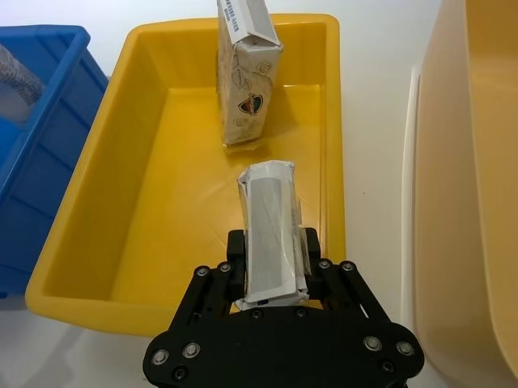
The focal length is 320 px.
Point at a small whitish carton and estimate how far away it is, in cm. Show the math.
Position in the image: (270, 202)
Edges: (245, 234), (305, 234)
Apparent size = 305 − 245 = 60 px
Real size ≈ 3.0 cm
Distance from the camera = focal length × real size / apparent size = 320 × 3.0 / 60 = 16.0 cm
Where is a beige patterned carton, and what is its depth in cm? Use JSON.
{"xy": [247, 90], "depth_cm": 22.7}
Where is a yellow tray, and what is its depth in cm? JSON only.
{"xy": [170, 219], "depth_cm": 26.7}
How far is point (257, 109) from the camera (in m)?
0.249
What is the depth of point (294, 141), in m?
0.286
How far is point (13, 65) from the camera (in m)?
0.267
